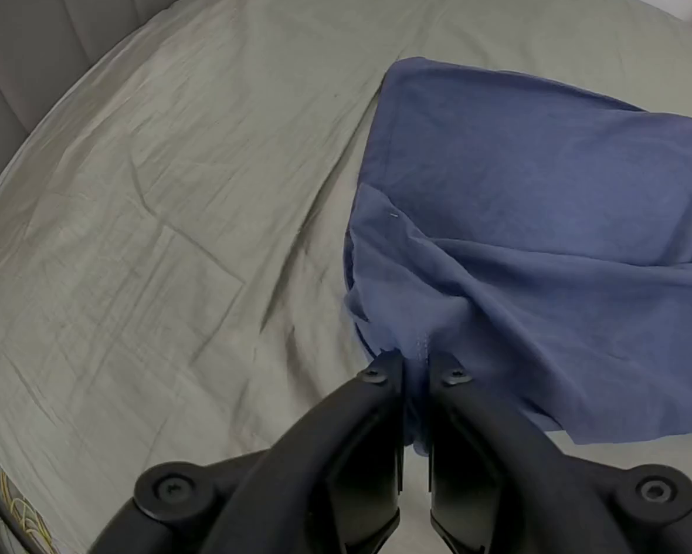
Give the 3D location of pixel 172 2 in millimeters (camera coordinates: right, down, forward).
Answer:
(-419, -546, 495)

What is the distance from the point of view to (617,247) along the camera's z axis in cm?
18.3

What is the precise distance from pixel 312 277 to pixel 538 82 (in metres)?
0.280

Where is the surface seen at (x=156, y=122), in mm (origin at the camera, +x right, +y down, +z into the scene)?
(-205, -145, 289)

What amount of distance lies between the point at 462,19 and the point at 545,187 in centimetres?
30.1

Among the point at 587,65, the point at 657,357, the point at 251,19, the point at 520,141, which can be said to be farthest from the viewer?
the point at 251,19

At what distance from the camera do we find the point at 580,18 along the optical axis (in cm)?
33.6

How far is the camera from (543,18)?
0.331 meters

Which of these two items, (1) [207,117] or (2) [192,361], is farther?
(1) [207,117]

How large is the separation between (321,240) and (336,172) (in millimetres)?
58

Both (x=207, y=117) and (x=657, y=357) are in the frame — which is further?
(x=207, y=117)

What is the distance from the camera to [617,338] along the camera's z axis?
0.515ft

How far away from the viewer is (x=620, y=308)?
16.3 cm

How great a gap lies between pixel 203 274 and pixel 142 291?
5.2cm

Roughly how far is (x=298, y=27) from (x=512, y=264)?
1.256ft

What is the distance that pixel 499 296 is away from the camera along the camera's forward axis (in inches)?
7.01

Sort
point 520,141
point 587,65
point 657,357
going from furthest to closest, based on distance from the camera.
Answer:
point 587,65
point 520,141
point 657,357

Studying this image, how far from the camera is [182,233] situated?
0.229 metres

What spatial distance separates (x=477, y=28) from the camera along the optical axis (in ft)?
1.033

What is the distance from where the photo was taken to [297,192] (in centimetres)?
23.3

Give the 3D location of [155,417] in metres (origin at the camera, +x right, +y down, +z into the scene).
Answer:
(-0.120, 0.090, 0.179)

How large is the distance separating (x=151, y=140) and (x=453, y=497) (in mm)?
351

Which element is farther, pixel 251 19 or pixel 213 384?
pixel 251 19
